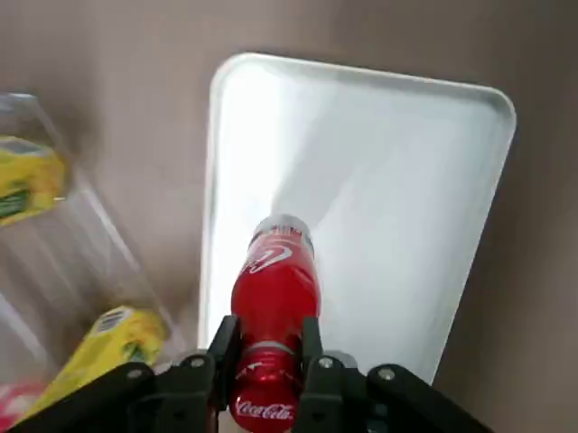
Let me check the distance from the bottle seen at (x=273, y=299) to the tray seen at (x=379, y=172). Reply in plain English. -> A string stretched from the bottle seen at (x=273, y=299) to the tray seen at (x=379, y=172) would measure 0.207 m.
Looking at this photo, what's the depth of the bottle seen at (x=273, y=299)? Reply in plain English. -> In camera coordinates, the bottle seen at (x=273, y=299) has a depth of 0.158 m.
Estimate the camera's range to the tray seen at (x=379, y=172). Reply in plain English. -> The estimated depth of the tray seen at (x=379, y=172) from the camera is 0.326 m.
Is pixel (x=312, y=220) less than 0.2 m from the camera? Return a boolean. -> false
